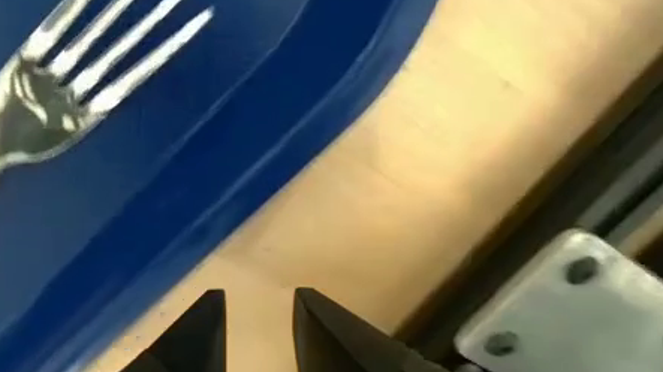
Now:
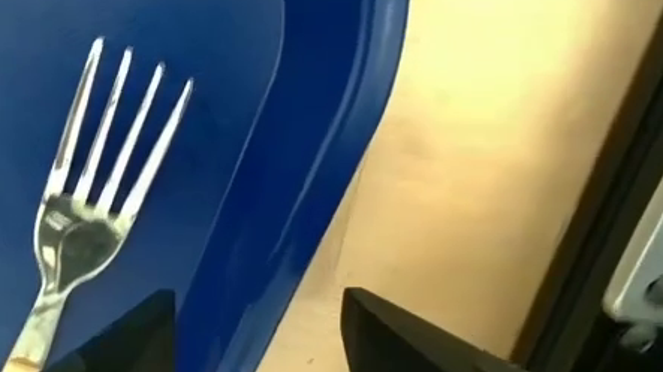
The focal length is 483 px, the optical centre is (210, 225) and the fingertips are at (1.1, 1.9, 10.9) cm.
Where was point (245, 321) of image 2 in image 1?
[156, 265]
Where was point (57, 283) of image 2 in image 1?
out of view
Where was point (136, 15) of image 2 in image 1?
out of view
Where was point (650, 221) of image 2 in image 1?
[514, 285]
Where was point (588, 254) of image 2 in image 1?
[459, 298]
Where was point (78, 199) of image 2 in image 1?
[53, 72]
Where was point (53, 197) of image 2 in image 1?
[29, 59]
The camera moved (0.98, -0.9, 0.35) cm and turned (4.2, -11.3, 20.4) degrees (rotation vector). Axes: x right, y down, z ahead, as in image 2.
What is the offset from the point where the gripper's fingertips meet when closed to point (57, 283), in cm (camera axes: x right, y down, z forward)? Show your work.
Same point in image 1: out of view, so can't triangulate
Estimated depth ~ 13.4 cm
Right of the camera = (x - centre x) * depth / focal length = (57 - 210) * 13.4 / 483 = -4.2 cm
Down from the camera = (y - centre y) * depth / focal length = (283 - 225) * 13.4 / 483 = 1.6 cm
From the fingertips = (right, down, depth) - fingertips = (-4.2, 1.6, 13.4) - (1.1, 1.9, 10.9) = (-5.3, -0.3, 2.5) cm
Would closing now pinch that exact spot? no
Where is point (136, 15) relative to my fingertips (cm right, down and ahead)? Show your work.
Same point in image 1: out of view, so can't triangulate
Estimated depth ~ 11.5 cm
Right of the camera = (x - centre x) * depth / focal length = (136 - 210) * 11.5 / 483 = -1.8 cm
Down from the camera = (y - centre y) * depth / focal length = (15 - 225) * 11.5 / 483 = -5.0 cm
From the fingertips = (right, down, depth) - fingertips = (-1.8, -5.0, 11.5) - (1.1, 1.9, 10.9) = (-2.9, -6.9, 0.6) cm
Would closing now pinch that exact spot? no
